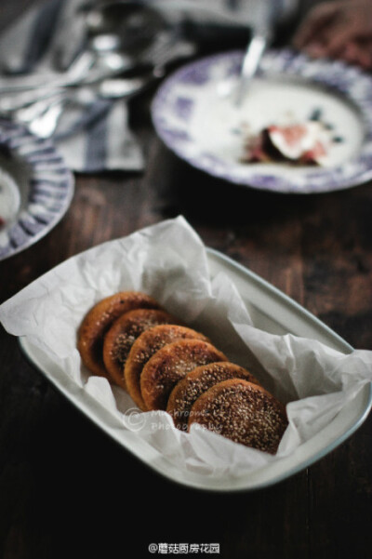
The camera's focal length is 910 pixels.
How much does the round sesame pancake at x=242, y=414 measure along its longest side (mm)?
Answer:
The longest visible dimension of the round sesame pancake at x=242, y=414 is 66 mm.
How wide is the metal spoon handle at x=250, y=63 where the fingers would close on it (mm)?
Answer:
The metal spoon handle at x=250, y=63 measures 18 mm across.
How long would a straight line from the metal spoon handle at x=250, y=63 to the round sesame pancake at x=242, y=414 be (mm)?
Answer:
Between the metal spoon handle at x=250, y=63 and the round sesame pancake at x=242, y=414, the distance is 503 mm.
